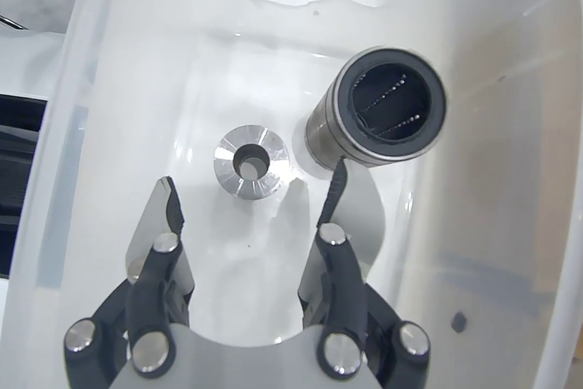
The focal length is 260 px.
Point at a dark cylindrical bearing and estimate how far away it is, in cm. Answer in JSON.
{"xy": [384, 109], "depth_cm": 13.0}
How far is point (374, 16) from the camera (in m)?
0.141
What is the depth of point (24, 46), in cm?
42.2
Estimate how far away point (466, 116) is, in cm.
14.3
